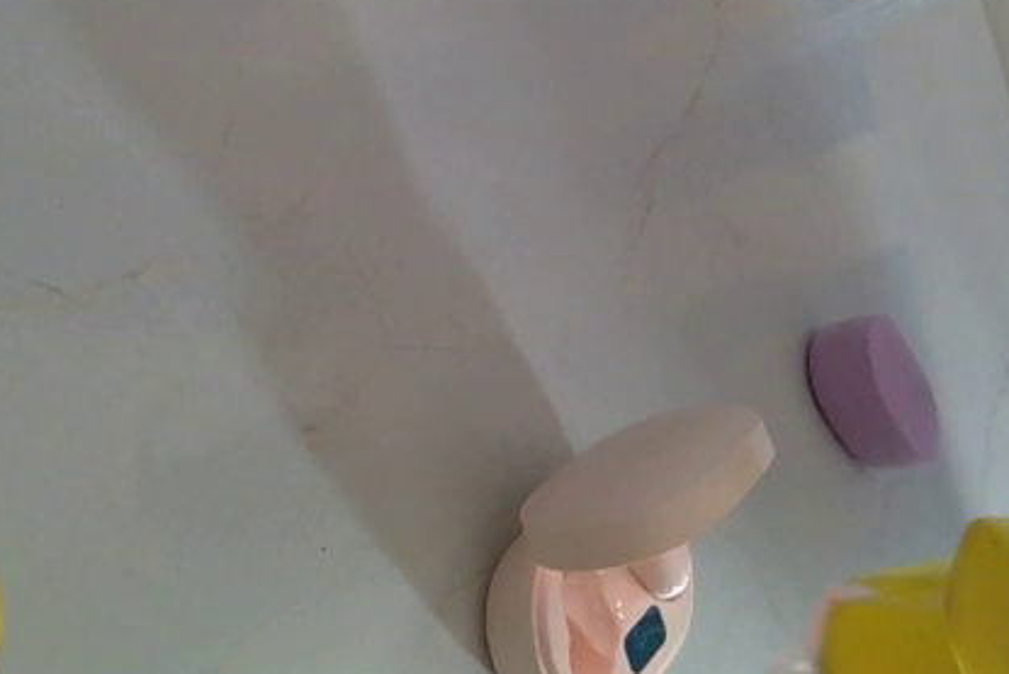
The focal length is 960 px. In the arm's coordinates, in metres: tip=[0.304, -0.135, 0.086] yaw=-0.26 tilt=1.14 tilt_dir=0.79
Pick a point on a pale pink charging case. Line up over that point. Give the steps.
Pale pink charging case: pixel (589, 604)
Spot straight below the gripper: (107, 609)
Offset right in the image ≈ 0.092 m
Offset up in the image ≈ 0.005 m
Image right, in the arm's axes = (cos(yaw), sin(yaw)) = (cos(-0.26), sin(-0.26)) = (0.966, -0.257)
Image up, in the arm's axes = (-sin(yaw), cos(yaw)) = (0.257, 0.966)
Move = offset right × image right + offset up × image up = 0.092 × (0.966, -0.257) + 0.005 × (0.257, 0.966) = (0.090, -0.019) m
Goal = tip + move = (0.304, -0.135) + (0.090, -0.019) = (0.394, -0.154) m
Distance to move = √(0.090² + (-0.019)²) = 0.092 m
Lined up already (within 0.02 m)? 0.092 ≥ 0.02, so no
